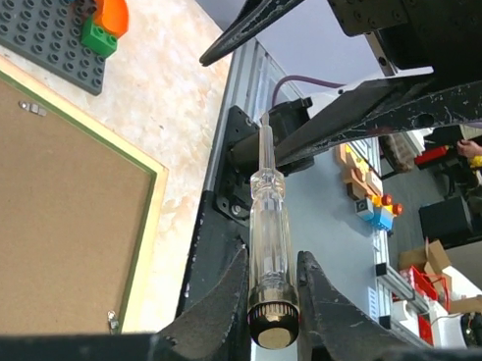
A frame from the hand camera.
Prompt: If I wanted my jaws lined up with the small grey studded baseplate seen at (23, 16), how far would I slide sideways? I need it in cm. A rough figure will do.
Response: 25 centimeters left

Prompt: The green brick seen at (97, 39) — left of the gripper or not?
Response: yes

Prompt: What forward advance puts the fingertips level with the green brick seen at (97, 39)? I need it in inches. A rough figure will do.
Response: about 14 inches

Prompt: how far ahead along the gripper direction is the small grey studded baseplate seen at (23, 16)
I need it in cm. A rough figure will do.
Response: about 32 centimeters

